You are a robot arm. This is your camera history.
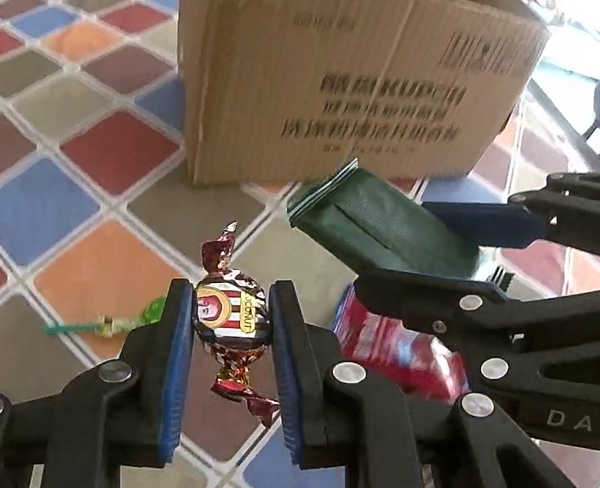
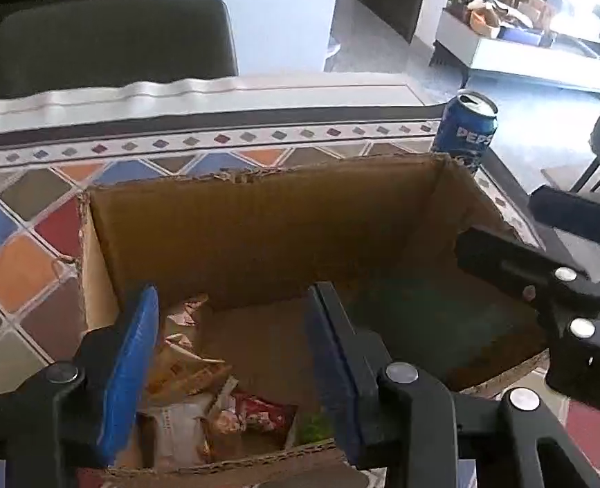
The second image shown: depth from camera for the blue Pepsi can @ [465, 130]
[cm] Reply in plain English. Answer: Approximately 42.3 cm.
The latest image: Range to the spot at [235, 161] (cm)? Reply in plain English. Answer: Its depth is about 46.7 cm.
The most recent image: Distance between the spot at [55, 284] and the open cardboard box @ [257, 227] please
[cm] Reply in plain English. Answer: approx 20.0 cm
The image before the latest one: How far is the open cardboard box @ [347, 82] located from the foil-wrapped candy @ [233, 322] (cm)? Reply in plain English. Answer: About 16.4 cm.
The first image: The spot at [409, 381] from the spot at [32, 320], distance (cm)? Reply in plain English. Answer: About 20.0 cm apart.
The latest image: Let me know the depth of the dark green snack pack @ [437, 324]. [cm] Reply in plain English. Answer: Somewhere near 30.6 cm.
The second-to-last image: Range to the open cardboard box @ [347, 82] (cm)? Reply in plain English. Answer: I'd say 22.4 cm.
